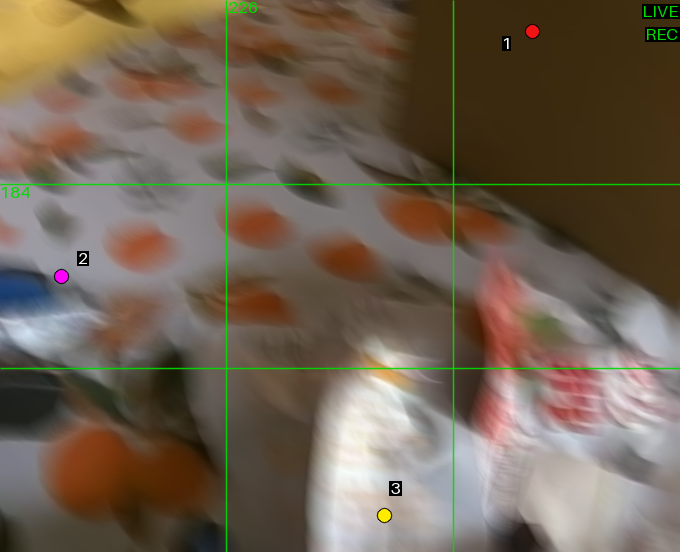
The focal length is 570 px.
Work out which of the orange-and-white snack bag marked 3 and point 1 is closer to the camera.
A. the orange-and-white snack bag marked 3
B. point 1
A

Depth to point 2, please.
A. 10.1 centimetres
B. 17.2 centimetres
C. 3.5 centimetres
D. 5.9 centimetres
B

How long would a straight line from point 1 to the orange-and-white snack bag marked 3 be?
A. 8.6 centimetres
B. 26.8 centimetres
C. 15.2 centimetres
C

